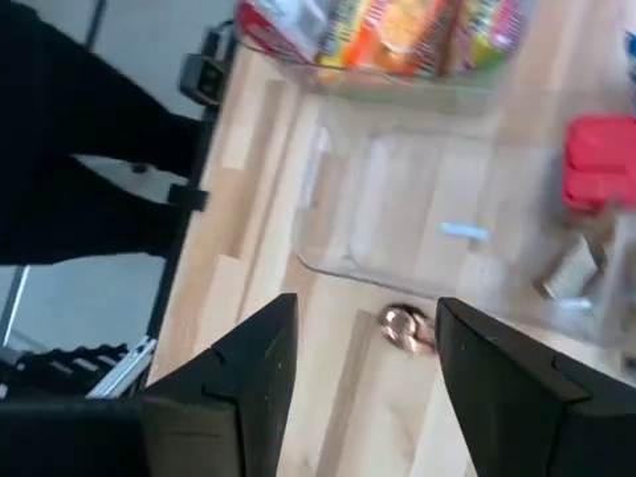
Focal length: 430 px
What depth would a depth sensor at the camera report for the spot at (592, 347) (mm)? No need to be exact.
347
Let me know the depth of the spot at (182, 247). (Unit: mm) No need to be exact.
523
Find the distance between the spot at (508, 390) and the spot at (182, 247). (Unit: mm) No need to be exact.
493
